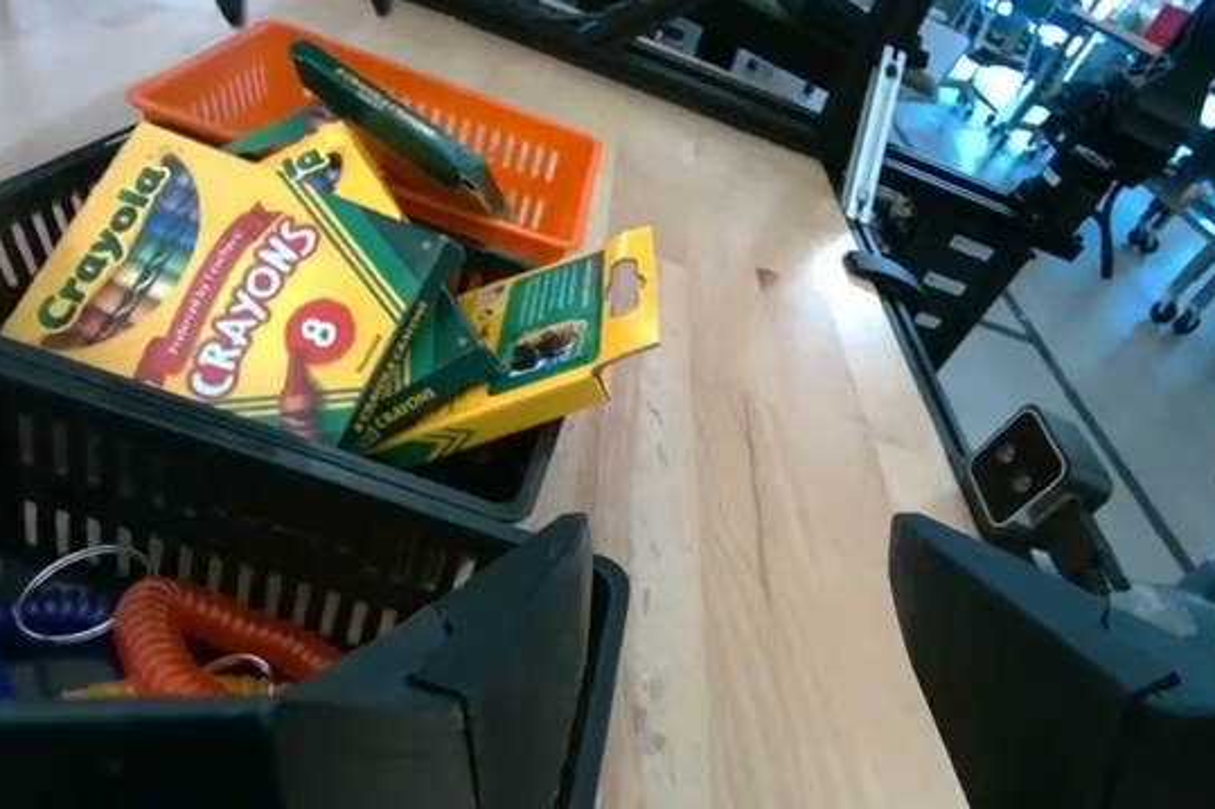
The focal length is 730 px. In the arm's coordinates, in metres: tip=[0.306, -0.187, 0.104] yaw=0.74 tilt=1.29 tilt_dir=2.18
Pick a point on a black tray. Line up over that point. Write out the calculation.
Black tray: pixel (5, 221)
Going straight down, the gripper lands: below the image
Error right in the image ~ -0.168 m
Error up in the image ~ 0.101 m
Image right, in the arm's axes = (cos(yaw), sin(yaw)) = (cos(0.74), sin(0.74)) = (0.738, 0.674)
Image up, in the arm's axes = (-sin(yaw), cos(yaw)) = (-0.674, 0.738)
Move = error right * image right + error up * image up = -0.168 * (0.738, 0.674) + 0.101 * (-0.674, 0.738) = (-0.192, -0.039) m
New position = tip + move = (0.306, -0.187) + (-0.192, -0.039) = (0.114, -0.226) m
Distance to move = sqrt((-0.192)**2 + (-0.039)**2) = 0.196 m
Already lined up (within 0.02 m)? 0.196 >= 0.02, so no
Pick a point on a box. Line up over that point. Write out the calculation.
Box: pixel (231, 287)
Going straight down, the gripper lands: below the image
Error right in the image ~ -0.112 m
Error up in the image ~ 0.095 m
Image right, in the arm's axes = (cos(yaw), sin(yaw)) = (cos(0.74), sin(0.74)) = (0.738, 0.674)
Image up, in the arm's axes = (-sin(yaw), cos(yaw)) = (-0.674, 0.738)
Move = error right * image right + error up * image up = -0.112 * (0.738, 0.674) + 0.095 * (-0.674, 0.738) = (-0.147, -0.005) m
New position = tip + move = (0.306, -0.187) + (-0.147, -0.005) = (0.159, -0.192) m
Distance to move = sqrt((-0.147)**2 + (-0.005)**2) = 0.147 m
Already lined up (within 0.02 m)? 0.147 >= 0.02, so no
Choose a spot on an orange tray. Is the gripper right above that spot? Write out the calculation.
Orange tray: pixel (231, 89)
Going straight down, the gripper lands: below the image
Error right in the image ~ -0.164 m
Error up in the image ~ 0.211 m
Image right, in the arm's axes = (cos(yaw), sin(yaw)) = (cos(0.74), sin(0.74)) = (0.738, 0.674)
Image up, in the arm's axes = (-sin(yaw), cos(yaw)) = (-0.674, 0.738)
Move = error right * image right + error up * image up = -0.164 * (0.738, 0.674) + 0.211 * (-0.674, 0.738) = (-0.263, 0.045) m
New position = tip + move = (0.306, -0.187) + (-0.263, 0.045) = (0.043, -0.142) m
Distance to move = sqrt((-0.263)**2 + 0.045**2) = 0.267 m
Lined up (within 0.02 m)? 0.267 >= 0.02, so no
